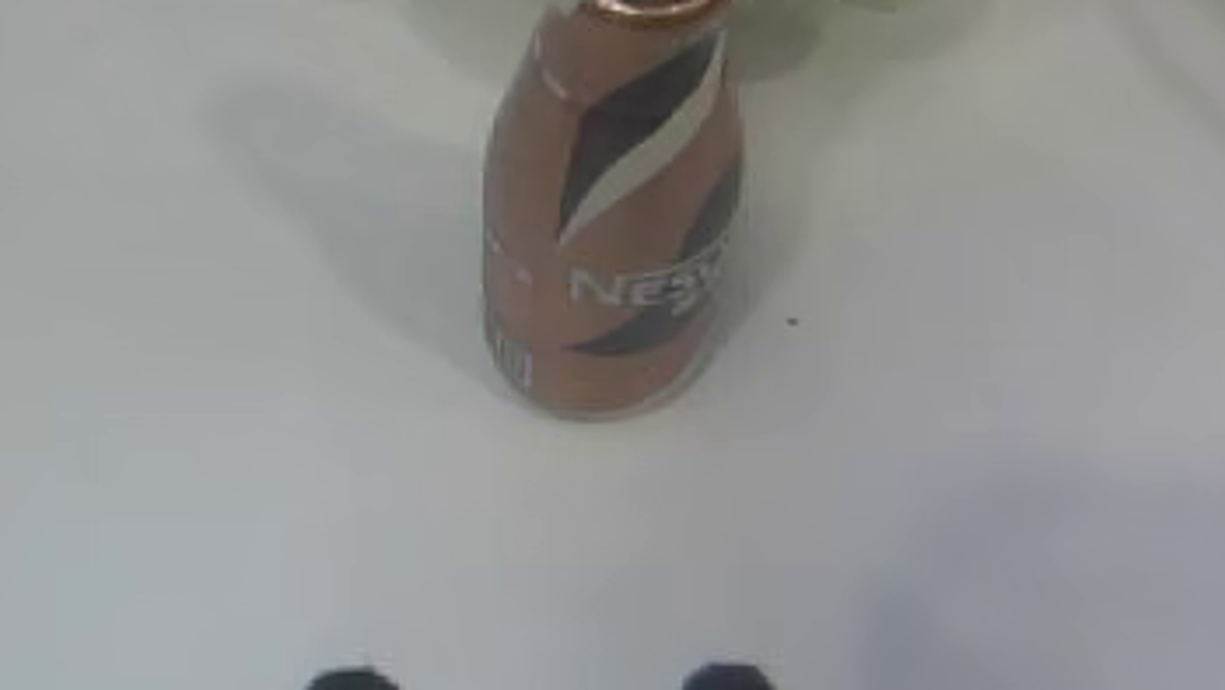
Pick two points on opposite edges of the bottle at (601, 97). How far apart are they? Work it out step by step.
True size ≈ 4.7 cm
Edges: (506, 96), (734, 99)
Apparent size = √((734 - 506)² + (99 - 96)²) = 228 px
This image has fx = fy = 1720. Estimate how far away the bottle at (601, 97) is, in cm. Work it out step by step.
Depth = focal length × true size / apparent size = 1720 × 4.7 / 228 = 35.5 cm
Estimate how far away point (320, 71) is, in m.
0.49
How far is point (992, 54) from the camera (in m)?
0.50
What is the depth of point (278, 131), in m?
0.48
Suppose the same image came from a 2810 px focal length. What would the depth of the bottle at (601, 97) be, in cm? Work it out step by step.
Depth = focal length × true size / apparent size = 2810 × 4.7 / 228 = 57.9 cm
